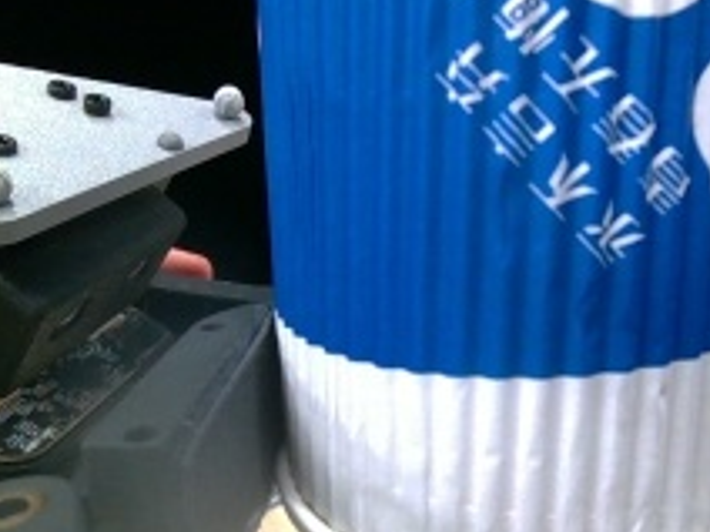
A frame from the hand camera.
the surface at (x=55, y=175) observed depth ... 117 mm
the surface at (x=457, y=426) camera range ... 68 mm
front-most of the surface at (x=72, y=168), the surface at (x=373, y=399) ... The surface at (x=373, y=399)
